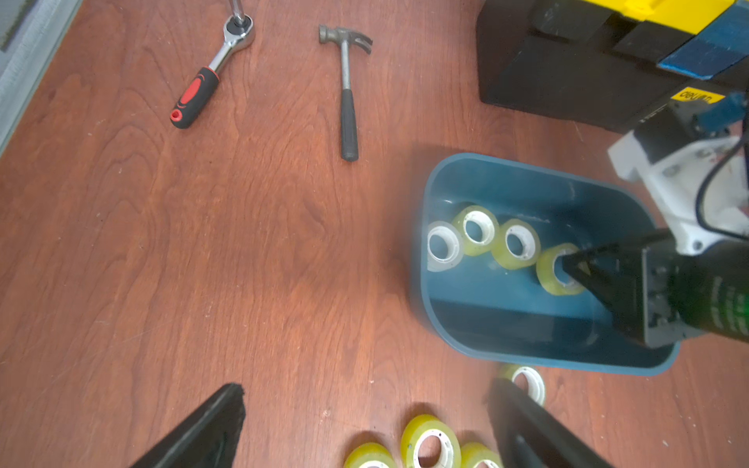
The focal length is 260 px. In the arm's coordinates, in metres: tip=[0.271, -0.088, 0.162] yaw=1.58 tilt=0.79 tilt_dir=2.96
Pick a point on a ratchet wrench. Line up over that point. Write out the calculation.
Ratchet wrench: at (240, 26)
Going straight down, the gripper lands at: (338, 351)
Gap right in the picture ≈ -0.123 m
Gap up in the picture ≈ 0.327 m
Picture right, in the arm's axes = (cos(yaw), sin(yaw)) = (cos(1.58), sin(1.58)) = (-0.009, 1.000)
Picture up, in the arm's axes = (-sin(yaw), cos(yaw)) = (-1.000, -0.009)
Move = gap right · picture right + gap up · picture up = -0.123 · (-0.009, 1.000) + 0.327 · (-1.000, -0.009) = (-0.326, -0.126) m
New position = tip + move = (0.271, -0.088) + (-0.326, -0.126) = (-0.055, -0.214) m
Length of the move = √((-0.326)² + (-0.126)²) = 0.350 m
Lined up already (within 0.02 m)? 0.350 ≥ 0.02, so no
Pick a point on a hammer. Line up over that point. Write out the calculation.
Hammer: at (341, 36)
Going straight down, the gripper lands at: (338, 351)
Gap right in the picture ≈ -0.008 m
Gap up in the picture ≈ 0.339 m
Picture right, in the arm's axes = (cos(yaw), sin(yaw)) = (cos(1.58), sin(1.58)) = (-0.009, 1.000)
Picture up, in the arm's axes = (-sin(yaw), cos(yaw)) = (-1.000, -0.009)
Move = gap right · picture right + gap up · picture up = -0.008 · (-0.009, 1.000) + 0.339 · (-1.000, -0.009) = (-0.339, -0.011) m
New position = tip + move = (0.271, -0.088) + (-0.339, -0.011) = (-0.068, -0.099) m
Length of the move = √((-0.339)² + (-0.011)²) = 0.339 m
Lined up already (within 0.02 m)? 0.339 ≥ 0.02, so no
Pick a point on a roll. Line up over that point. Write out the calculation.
Roll: at (477, 215)
Going straight down, the gripper lands at: (338, 351)
Gap right in the picture ≈ 0.141 m
Gap up in the picture ≈ 0.126 m
Picture right, in the arm's axes = (cos(yaw), sin(yaw)) = (cos(1.58), sin(1.58)) = (-0.009, 1.000)
Picture up, in the arm's axes = (-sin(yaw), cos(yaw)) = (-1.000, -0.009)
Move = gap right · picture right + gap up · picture up = 0.141 · (-0.009, 1.000) + 0.126 · (-1.000, -0.009) = (-0.127, 0.140) m
New position = tip + move = (0.271, -0.088) + (-0.127, 0.140) = (0.144, 0.052) m
Length of the move = √((-0.127)² + 0.140²) = 0.189 m
Lined up already (within 0.02 m)? 0.189 ≥ 0.02, so no
